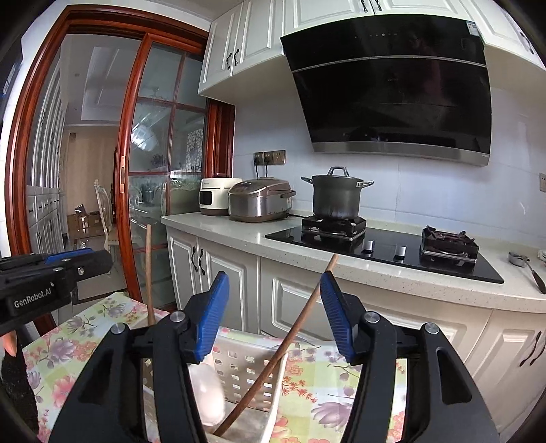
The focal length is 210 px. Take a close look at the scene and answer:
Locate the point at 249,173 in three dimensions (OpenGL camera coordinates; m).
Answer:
(-0.178, 0.365, -1.463)

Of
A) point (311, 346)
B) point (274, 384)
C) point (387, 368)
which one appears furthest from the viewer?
point (311, 346)

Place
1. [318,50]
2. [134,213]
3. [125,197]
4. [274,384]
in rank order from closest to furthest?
[274,384] < [318,50] < [125,197] < [134,213]

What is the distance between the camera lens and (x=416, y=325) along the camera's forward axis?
0.408m

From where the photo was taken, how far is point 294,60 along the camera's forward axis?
750 millimetres

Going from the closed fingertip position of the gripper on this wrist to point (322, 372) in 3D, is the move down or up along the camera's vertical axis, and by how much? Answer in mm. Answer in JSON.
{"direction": "down", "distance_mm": 198}

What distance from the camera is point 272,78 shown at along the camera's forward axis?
100.1 cm

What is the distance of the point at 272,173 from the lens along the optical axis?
1335 millimetres

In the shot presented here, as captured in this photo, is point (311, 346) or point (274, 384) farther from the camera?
point (311, 346)

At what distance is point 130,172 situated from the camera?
41.66 inches

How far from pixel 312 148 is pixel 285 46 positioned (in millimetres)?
601

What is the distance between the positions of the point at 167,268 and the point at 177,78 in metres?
1.420

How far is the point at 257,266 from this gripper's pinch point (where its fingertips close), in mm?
596

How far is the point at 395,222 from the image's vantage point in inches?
36.22

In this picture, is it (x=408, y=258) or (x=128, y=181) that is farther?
(x=128, y=181)

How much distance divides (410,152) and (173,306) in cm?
179.7

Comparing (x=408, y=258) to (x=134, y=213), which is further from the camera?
(x=134, y=213)

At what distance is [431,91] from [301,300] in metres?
0.931

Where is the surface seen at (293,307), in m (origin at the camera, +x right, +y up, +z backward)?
(0.061, -0.265, -0.645)

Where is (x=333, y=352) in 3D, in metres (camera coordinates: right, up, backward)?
(0.105, -0.226, -0.315)

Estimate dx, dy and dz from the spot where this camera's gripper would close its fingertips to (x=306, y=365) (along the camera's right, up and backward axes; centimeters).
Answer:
(5.1, -19.4, -15.8)

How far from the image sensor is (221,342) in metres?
0.162

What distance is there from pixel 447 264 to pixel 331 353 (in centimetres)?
43.4

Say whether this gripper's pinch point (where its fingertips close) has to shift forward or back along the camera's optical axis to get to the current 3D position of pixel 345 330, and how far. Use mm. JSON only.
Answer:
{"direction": "back", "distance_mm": 55}

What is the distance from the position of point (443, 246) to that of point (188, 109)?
5.547 feet

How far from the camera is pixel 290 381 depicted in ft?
0.834

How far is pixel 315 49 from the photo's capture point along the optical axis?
2.184 ft
